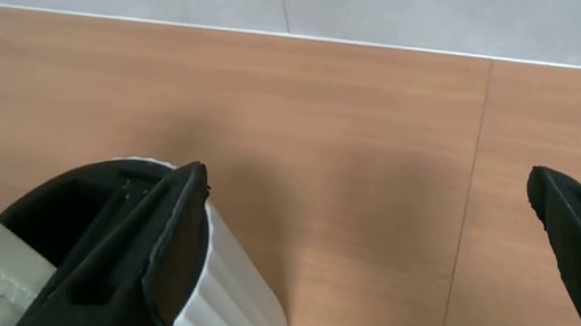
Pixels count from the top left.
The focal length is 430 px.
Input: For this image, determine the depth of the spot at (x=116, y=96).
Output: About 28.7 inches
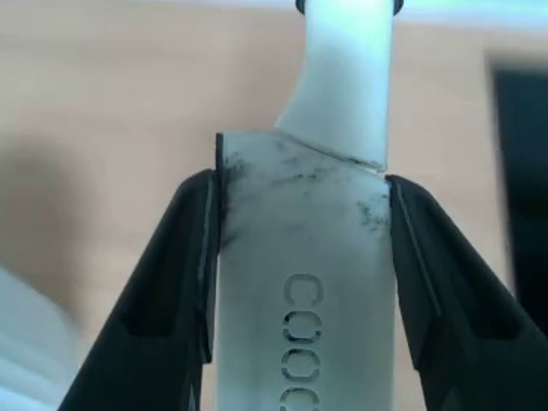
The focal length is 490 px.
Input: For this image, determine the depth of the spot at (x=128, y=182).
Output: About 19.3 inches
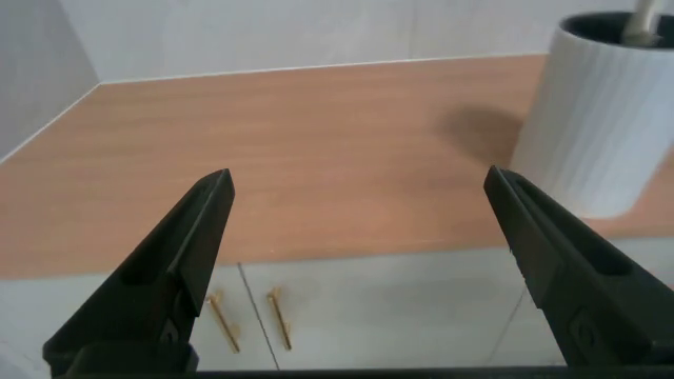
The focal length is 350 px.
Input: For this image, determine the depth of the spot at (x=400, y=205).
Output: About 18.3 inches
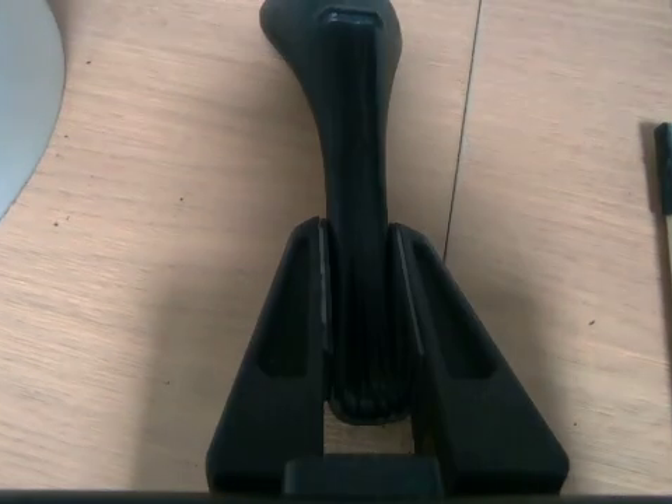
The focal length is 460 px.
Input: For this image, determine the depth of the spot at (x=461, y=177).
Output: About 6.7 inches
